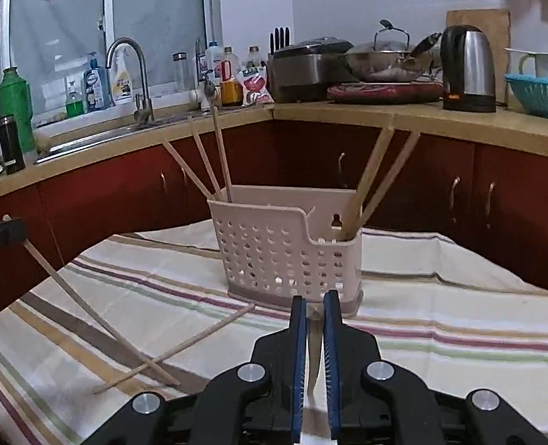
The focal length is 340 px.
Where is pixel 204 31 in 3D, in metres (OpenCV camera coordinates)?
(-0.397, -1.013, 1.585)

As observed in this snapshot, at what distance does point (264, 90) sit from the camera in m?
1.324

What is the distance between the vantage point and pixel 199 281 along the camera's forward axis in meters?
0.519

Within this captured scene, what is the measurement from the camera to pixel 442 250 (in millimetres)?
533

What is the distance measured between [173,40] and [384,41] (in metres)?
1.143

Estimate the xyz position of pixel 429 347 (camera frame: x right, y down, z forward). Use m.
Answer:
(0.167, 0.139, 0.326)

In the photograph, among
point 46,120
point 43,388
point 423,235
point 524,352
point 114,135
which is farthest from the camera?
point 46,120

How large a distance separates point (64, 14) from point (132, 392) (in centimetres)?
169.6

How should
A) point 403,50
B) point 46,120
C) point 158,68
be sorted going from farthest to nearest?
point 158,68
point 46,120
point 403,50

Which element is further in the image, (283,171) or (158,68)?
(158,68)

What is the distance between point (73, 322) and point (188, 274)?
21.0cm

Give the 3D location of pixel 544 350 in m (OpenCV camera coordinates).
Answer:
(0.300, 0.148, 0.273)

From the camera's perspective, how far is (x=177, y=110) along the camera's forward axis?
1465 mm

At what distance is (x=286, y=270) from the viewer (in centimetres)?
40.4

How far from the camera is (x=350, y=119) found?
2.728ft

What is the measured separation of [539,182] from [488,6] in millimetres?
804

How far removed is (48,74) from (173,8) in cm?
71.9

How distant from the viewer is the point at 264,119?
3.613ft

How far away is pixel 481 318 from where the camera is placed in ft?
1.144

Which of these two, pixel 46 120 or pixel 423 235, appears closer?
pixel 423 235

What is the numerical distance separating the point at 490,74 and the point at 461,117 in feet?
0.671

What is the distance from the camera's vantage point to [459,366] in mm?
294

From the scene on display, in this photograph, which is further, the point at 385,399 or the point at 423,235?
the point at 423,235
